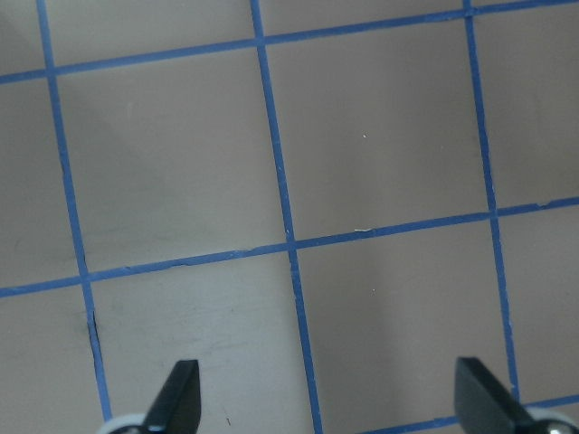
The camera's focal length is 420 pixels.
Judging by eye, the point at (x=52, y=377) is 0.483 m from the camera.
The point at (x=183, y=266) lies at roughly 0.484 m from the camera.
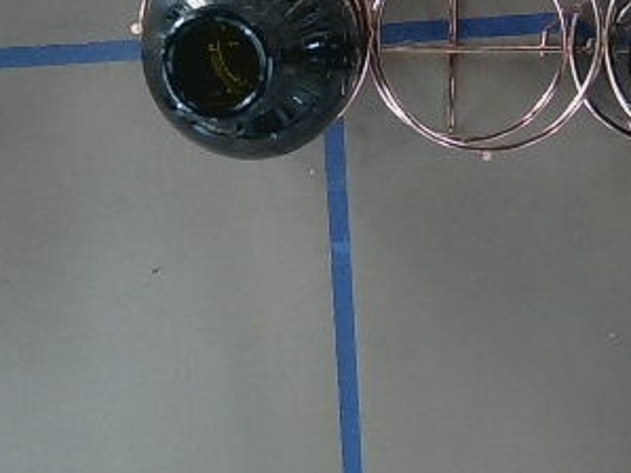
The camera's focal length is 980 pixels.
Judging by eye, the point at (x=163, y=64) is 0.224 m from the camera.
The point at (x=391, y=218) lies at roughly 0.483 m from the camera.
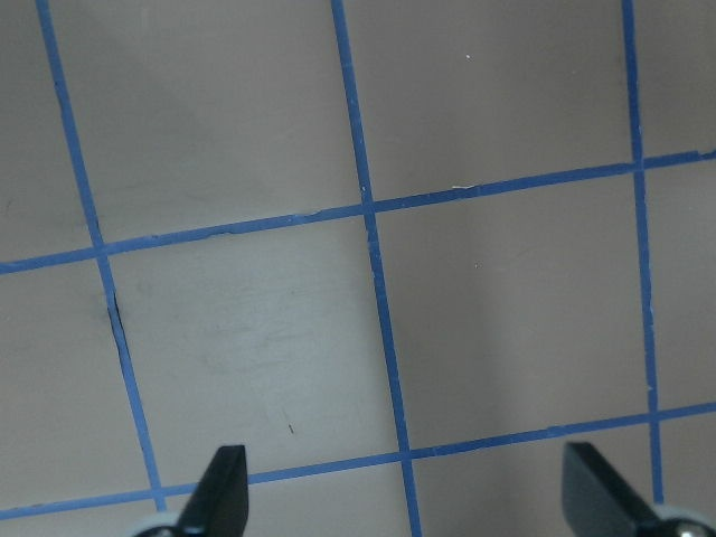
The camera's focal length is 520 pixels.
Judging by eye, the point at (x=360, y=234) is 0.460 m from the camera.
The point at (x=181, y=93) lies at roughly 0.438 m from the camera.
